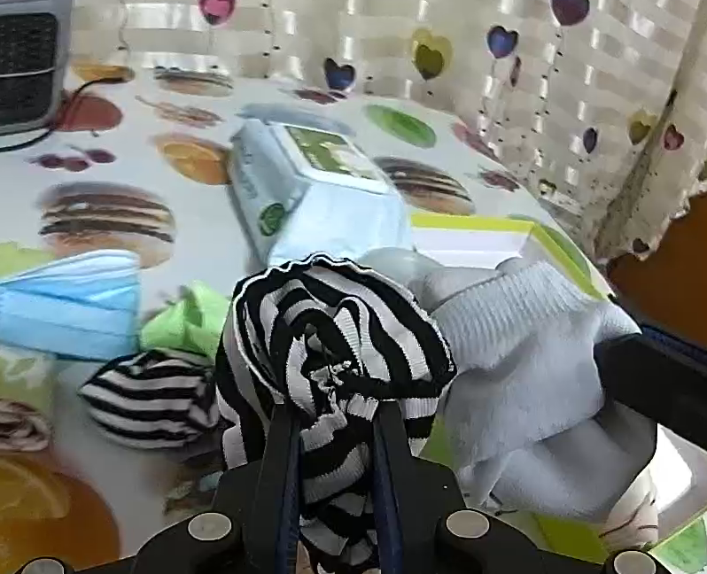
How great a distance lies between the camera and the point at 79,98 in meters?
0.458

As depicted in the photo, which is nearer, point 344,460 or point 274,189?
point 344,460

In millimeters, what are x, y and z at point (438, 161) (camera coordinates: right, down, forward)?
(94, -136, 580)

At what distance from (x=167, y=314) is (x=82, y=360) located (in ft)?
0.183

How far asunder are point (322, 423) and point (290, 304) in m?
0.032

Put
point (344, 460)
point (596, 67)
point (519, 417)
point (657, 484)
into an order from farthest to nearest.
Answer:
point (596, 67) → point (657, 484) → point (519, 417) → point (344, 460)

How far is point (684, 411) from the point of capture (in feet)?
0.367

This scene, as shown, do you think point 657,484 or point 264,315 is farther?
point 657,484

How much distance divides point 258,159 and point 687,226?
0.981 meters

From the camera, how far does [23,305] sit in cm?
20.5

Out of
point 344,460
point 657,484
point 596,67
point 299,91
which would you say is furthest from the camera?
point 596,67

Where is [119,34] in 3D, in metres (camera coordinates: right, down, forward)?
(-0.263, -0.287, 0.531)

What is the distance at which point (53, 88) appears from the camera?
0.373 m

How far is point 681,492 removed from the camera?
11.26 inches

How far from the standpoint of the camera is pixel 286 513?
8.5cm

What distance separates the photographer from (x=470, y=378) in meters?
0.140

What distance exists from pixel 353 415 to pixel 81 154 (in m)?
0.373

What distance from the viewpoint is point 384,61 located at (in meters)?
0.703

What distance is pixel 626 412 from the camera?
128 mm

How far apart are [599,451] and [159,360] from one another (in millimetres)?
191

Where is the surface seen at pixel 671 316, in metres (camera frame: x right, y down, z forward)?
(0.685, 0.066, 1.034)

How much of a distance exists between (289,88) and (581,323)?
56.6 cm

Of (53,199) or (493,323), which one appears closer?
(493,323)
